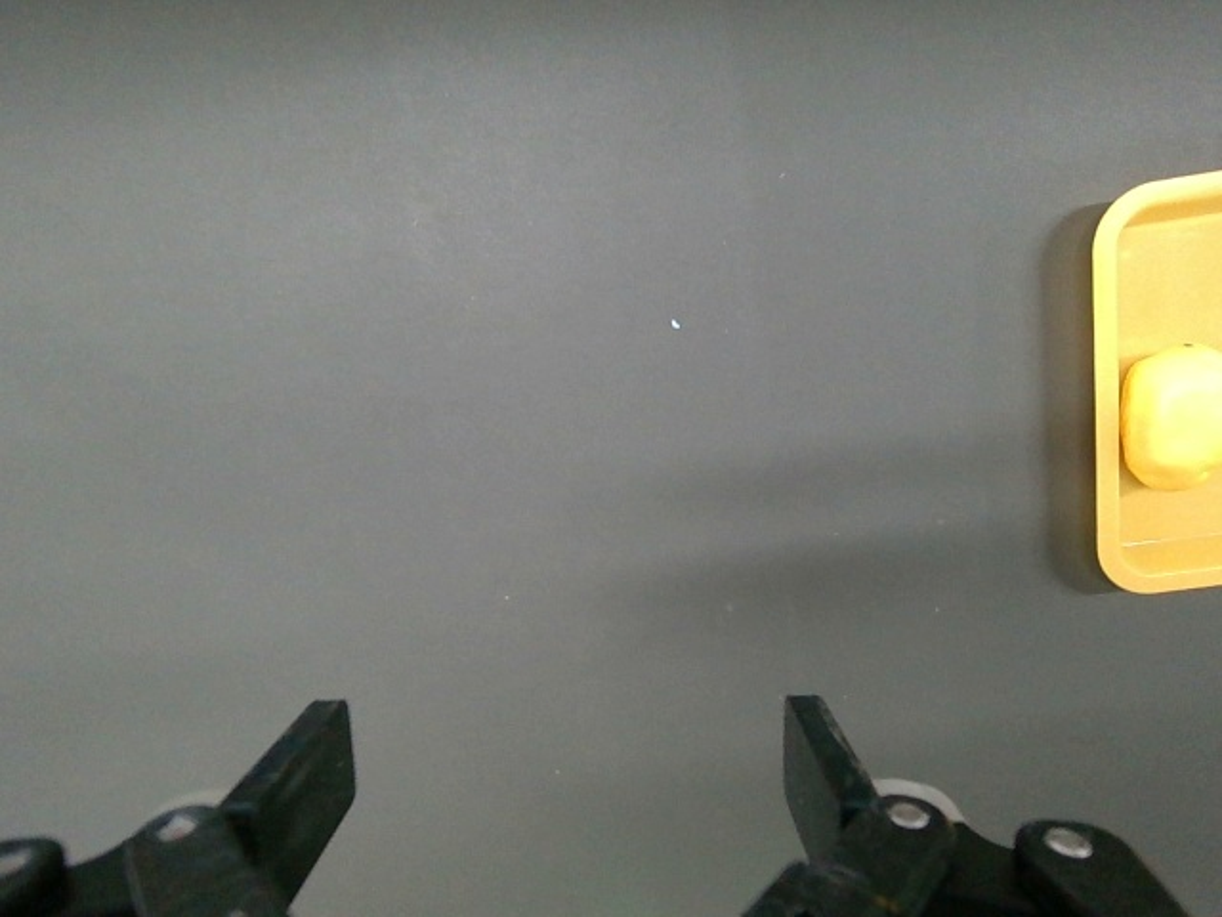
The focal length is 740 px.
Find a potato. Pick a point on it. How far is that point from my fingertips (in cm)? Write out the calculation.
Where the fingertips would meet: pixel (570, 746), depth ≈ 16.4 cm
Potato: pixel (1175, 419), depth ≈ 44.0 cm
Ahead = object depth − fingertip depth = 44.0 − 16.4 = 27.6 cm
Right of the fingertips ≈ 34.6 cm
Down from the fingertips ≈ -9.1 cm
Straight-line distance = √(ahead² + right² + down²) = √(27.6² + 34.6² + (-9.1)²) = 45.2 cm
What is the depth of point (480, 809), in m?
0.562
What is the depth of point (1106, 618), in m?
0.518
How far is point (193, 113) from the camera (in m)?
0.465
